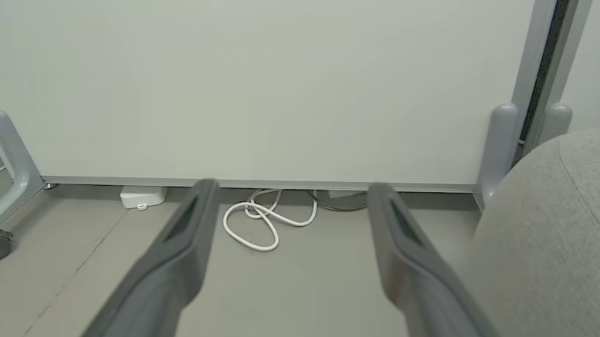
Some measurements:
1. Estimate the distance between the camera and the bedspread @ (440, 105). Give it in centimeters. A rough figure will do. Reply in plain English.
I can't tell, because I don't see any bedspread.
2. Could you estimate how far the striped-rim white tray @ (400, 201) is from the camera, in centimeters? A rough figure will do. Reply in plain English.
I can't answer that: there isn't a striped-rim white tray in the photo.
